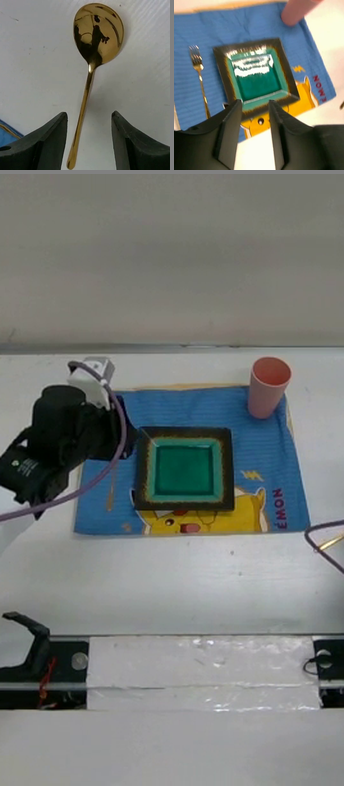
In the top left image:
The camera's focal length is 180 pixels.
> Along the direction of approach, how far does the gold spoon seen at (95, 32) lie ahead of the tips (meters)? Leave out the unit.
0.041
